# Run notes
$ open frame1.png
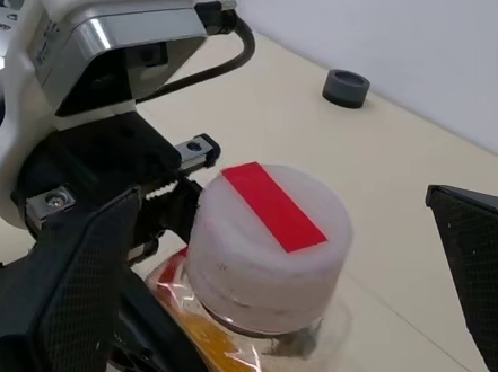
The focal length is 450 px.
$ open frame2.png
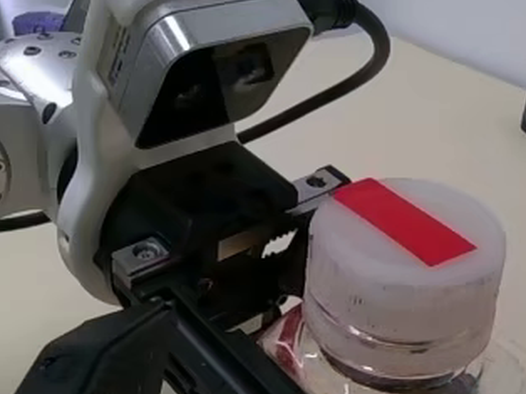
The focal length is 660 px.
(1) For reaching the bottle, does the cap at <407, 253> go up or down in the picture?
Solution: down
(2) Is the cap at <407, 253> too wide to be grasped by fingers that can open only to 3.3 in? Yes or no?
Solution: no
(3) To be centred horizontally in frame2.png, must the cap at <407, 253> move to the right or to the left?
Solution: left
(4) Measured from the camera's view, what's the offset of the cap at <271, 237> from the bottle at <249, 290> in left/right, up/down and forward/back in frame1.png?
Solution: right by 0.2 in / up by 0.5 in / forward by 0.1 in
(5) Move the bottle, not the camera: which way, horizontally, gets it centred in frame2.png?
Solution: left
